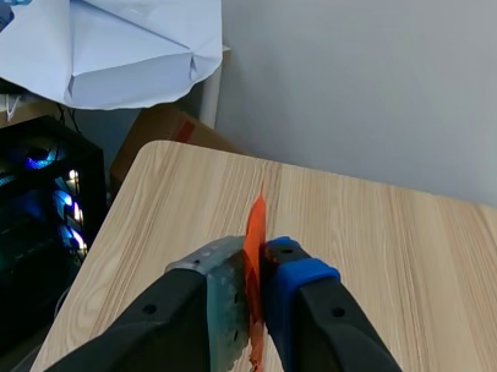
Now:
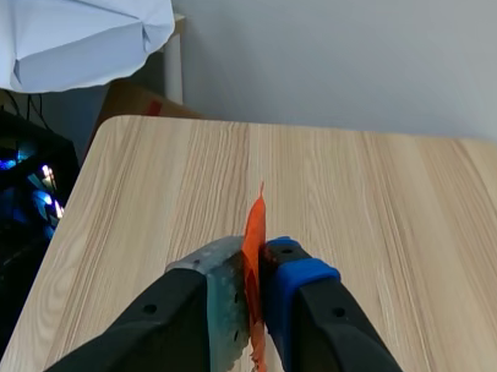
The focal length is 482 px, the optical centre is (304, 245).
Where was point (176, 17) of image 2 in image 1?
[223, 50]
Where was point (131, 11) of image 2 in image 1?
[184, 41]
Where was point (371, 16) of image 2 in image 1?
[410, 77]
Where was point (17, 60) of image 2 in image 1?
[73, 76]
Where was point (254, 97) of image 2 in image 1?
[284, 132]
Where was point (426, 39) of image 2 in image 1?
[459, 107]
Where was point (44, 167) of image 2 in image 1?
[72, 171]
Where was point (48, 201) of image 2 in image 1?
[68, 201]
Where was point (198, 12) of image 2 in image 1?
[242, 46]
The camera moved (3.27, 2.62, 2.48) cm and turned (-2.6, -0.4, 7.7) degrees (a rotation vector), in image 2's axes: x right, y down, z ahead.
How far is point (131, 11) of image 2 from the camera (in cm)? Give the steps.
In image 1: (184, 41)
Lens distortion: small
Corrected for the turn = (184, 41) rotated by (2.6, 0.4, -7.7) degrees = (157, 33)
Disparity in x = 157 - 131 = 26 px
Pixels from centre = 157 - 304 = -147 px
Depth = (focal length · move right - pixels from centre · move ahead) / disparity = (482 · 3.27 - (-147) · 2.48) / 26 = (1576.14 - (-364.56)) / 26 = 1940.7 / 26 = 74.6 cm
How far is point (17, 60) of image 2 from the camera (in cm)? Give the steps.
In image 1: (73, 76)
Lens distortion: too large to triangulate
Estimated depth ≈ 62.7 cm
